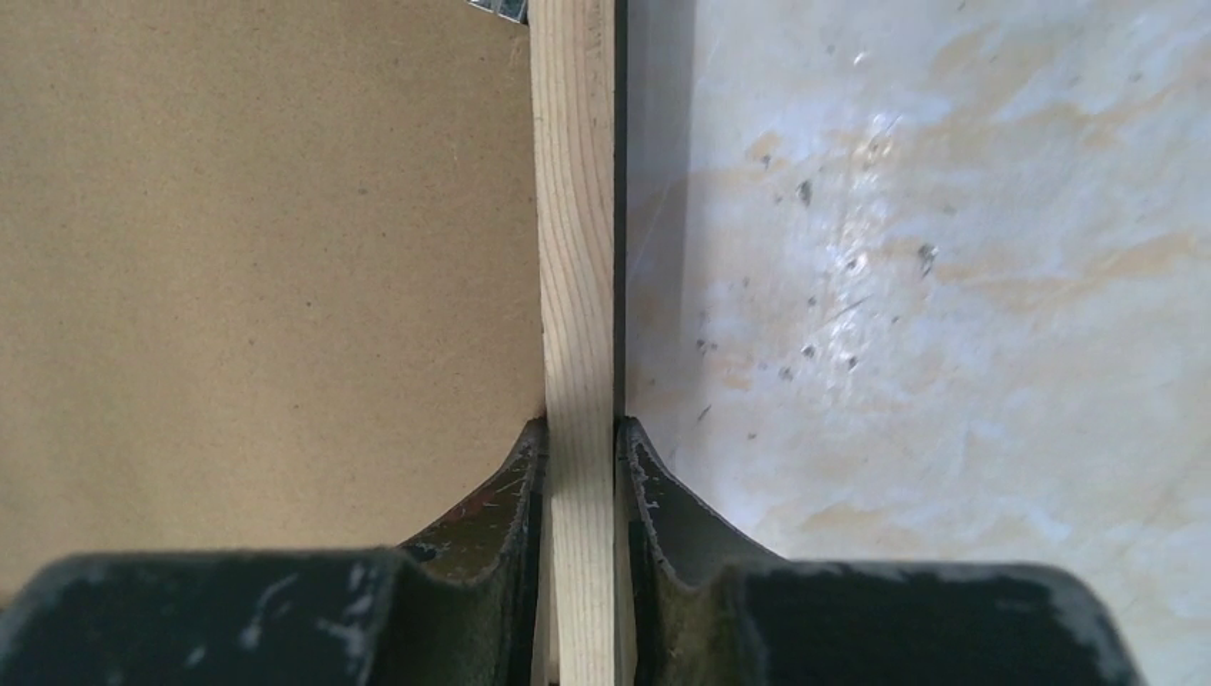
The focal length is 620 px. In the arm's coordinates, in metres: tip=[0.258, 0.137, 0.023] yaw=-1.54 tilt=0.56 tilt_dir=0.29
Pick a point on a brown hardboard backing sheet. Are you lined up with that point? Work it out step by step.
Brown hardboard backing sheet: at (270, 329)
Going straight down, the gripper lands at: (589, 432)
Gap right in the image ≈ -0.080 m
Gap up in the image ≈ 0.021 m
Image right, in the arm's axes = (cos(yaw), sin(yaw)) = (cos(-1.54), sin(-1.54)) = (0.031, -1.000)
Image up, in the arm's axes = (-sin(yaw), cos(yaw)) = (1.000, 0.031)
Move = gap right × image right + gap up × image up = -0.080 × (0.031, -1.000) + 0.021 × (1.000, 0.031) = (0.019, 0.081) m
Goal = tip + move = (0.258, 0.137) + (0.019, 0.081) = (0.277, 0.218) m
Length of the move = √(0.019² + 0.081²) = 0.083 m
Lined up (within 0.02 m)? 0.083 ≥ 0.02, so no
